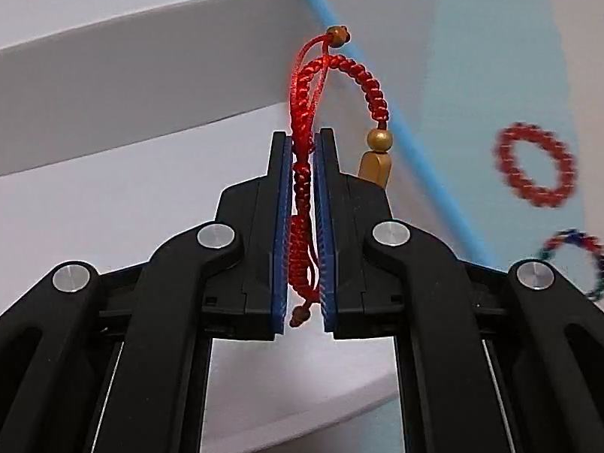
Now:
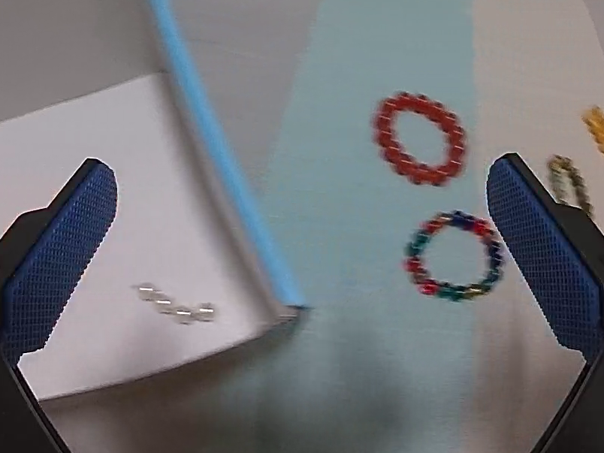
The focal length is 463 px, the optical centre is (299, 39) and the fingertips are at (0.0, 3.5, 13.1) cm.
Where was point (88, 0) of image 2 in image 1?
[243, 26]
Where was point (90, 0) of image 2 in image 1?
[245, 26]
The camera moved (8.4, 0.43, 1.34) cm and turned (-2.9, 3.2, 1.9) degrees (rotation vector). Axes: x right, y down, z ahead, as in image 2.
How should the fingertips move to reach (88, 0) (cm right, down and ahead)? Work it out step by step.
Same point in image 1: (243, 26)
Lens distortion: too large to triangulate
Depth by eye ≈ 28.1 cm
Right of the camera ≈ -13.9 cm
Down from the camera ≈ -2.6 cm
From the fingertips = (right, down, depth) - fingertips = (-13.9, -2.6, 28.1) - (0.0, 3.5, 13.1) = (-13.9, -6.1, 15.0) cm
Would the fingertips close on that exact spot? no
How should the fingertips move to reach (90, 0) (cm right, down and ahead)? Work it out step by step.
Same point in image 1: (245, 26)
Lens distortion: too large to triangulate
Depth by eye ≈ 28.1 cm
Right of the camera ≈ -13.7 cm
Down from the camera ≈ -2.6 cm
From the fingertips = (right, down, depth) - fingertips = (-13.7, -2.6, 28.1) - (0.0, 3.5, 13.1) = (-13.7, -6.1, 15.0) cm
Would the fingertips close on that exact spot? no
